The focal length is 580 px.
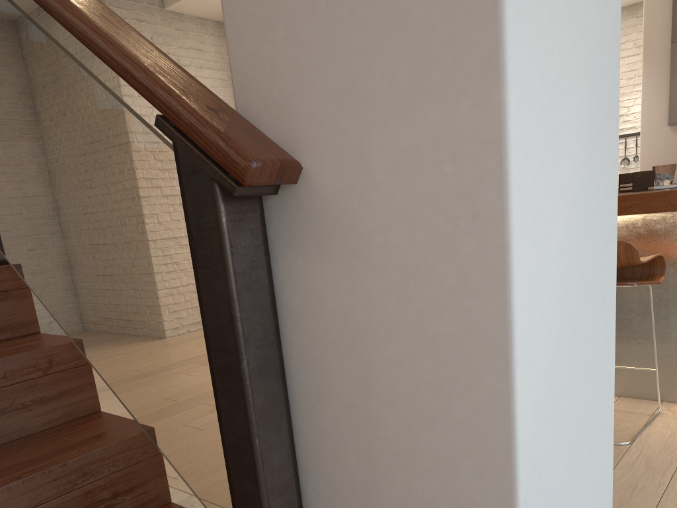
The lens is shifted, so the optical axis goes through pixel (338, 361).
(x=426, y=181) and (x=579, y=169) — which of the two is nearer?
(x=426, y=181)

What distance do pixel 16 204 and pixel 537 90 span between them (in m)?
1.18

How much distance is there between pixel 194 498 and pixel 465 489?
1536mm

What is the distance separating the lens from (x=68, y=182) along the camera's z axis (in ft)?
3.83

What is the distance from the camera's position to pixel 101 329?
1239mm

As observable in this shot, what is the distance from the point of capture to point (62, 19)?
95cm

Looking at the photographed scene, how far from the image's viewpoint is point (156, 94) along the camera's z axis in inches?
33.5

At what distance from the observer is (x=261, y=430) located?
3.09 ft

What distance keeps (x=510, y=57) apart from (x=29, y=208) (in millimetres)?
1116

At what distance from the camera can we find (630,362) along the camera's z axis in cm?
262

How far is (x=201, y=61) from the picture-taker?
17.5 ft

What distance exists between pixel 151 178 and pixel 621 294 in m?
2.24

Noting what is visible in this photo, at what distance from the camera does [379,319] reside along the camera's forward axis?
0.83 m

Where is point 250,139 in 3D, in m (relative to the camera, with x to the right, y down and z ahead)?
(-0.13, -0.32, 0.82)

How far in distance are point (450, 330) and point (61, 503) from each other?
2.84ft

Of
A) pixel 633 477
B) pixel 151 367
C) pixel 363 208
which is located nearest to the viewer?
pixel 363 208

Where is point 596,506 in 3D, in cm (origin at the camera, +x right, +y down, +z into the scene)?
(47, 26, 105)

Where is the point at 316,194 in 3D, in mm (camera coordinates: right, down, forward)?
(-32, -245, 843)

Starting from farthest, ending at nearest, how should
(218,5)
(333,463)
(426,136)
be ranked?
(218,5) > (333,463) > (426,136)

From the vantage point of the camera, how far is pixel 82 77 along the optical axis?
1043 mm

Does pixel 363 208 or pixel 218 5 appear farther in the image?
pixel 218 5

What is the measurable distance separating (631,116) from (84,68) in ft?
23.1

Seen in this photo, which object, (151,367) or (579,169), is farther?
(151,367)
